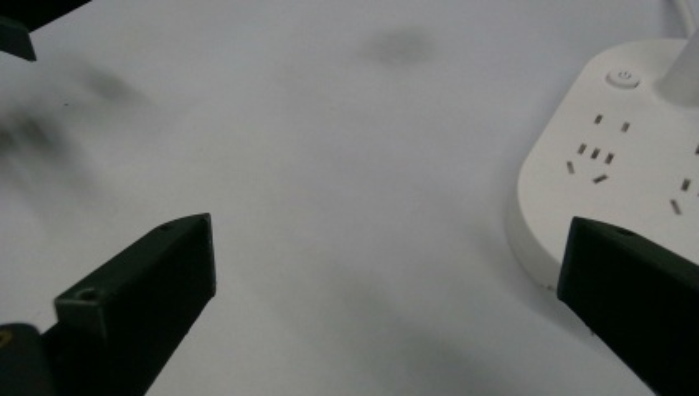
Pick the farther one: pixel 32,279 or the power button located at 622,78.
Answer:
It would be pixel 32,279.
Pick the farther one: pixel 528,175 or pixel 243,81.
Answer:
It would be pixel 243,81.
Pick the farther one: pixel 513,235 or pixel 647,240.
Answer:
It would be pixel 513,235.
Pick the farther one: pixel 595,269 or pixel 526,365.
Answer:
It would be pixel 526,365.
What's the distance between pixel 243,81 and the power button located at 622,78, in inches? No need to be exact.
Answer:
About 11 inches apart.
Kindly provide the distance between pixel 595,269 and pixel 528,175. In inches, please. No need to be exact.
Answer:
My estimate is 4 inches.
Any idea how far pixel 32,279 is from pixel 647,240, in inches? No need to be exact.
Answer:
~12 inches
